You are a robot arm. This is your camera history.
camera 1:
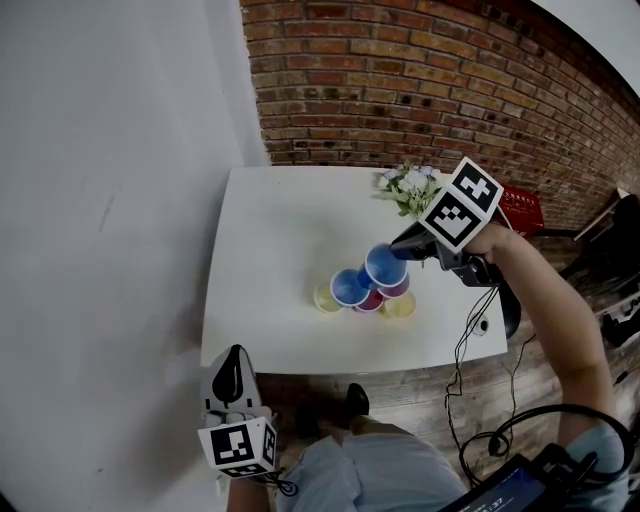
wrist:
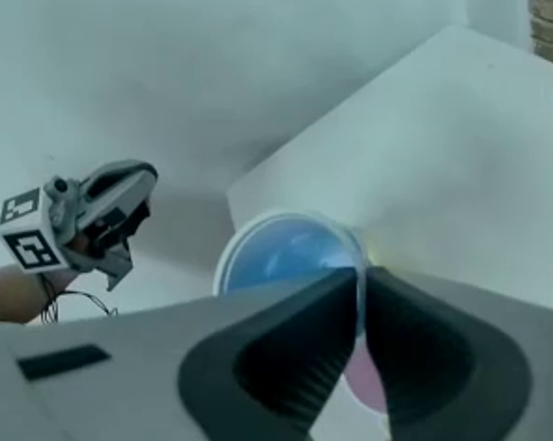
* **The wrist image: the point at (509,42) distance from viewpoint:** 412 millimeters.
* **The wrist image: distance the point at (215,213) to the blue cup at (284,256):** 660 millimeters.
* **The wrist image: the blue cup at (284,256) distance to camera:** 144 millimeters.
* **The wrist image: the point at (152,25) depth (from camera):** 419 millimeters.
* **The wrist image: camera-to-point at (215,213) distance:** 783 millimeters.
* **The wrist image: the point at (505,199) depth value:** 271 millimeters.
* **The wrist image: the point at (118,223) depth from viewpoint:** 335 millimeters.
